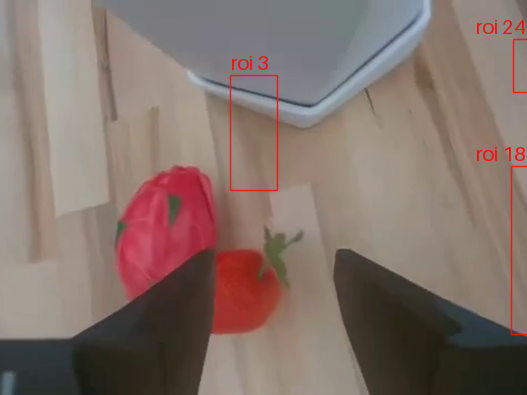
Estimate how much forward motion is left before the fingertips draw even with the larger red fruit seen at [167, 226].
1.8 inches
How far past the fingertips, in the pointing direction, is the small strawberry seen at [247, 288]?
1.4 inches
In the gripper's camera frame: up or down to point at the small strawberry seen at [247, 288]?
down
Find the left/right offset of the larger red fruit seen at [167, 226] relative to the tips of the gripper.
1.8 inches to the left
